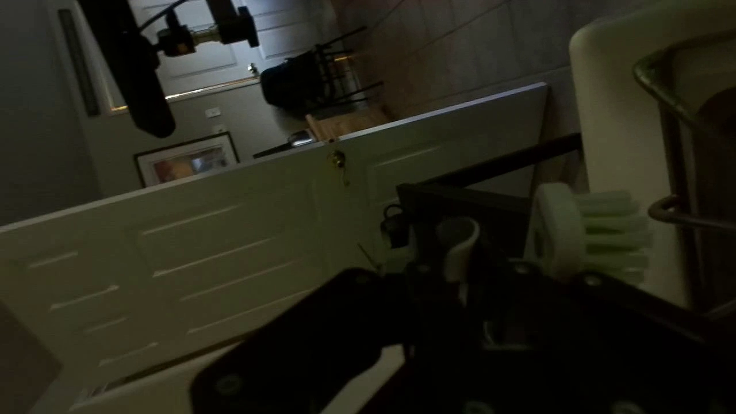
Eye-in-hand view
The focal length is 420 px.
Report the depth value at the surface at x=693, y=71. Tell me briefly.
Approximately 270 mm.
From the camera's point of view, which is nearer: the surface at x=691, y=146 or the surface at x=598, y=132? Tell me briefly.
The surface at x=691, y=146 is in front.
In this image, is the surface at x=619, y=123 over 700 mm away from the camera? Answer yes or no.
No
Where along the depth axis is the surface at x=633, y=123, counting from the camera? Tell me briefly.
322 mm or so.
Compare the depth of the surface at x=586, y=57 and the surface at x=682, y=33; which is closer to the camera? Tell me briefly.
The surface at x=682, y=33, by the look of it.
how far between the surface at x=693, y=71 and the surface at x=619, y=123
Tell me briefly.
About 66 mm.
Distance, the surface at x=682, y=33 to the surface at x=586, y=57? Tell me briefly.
About 74 mm, straight-line.
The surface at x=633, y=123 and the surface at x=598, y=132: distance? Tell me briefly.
Just about 32 mm.
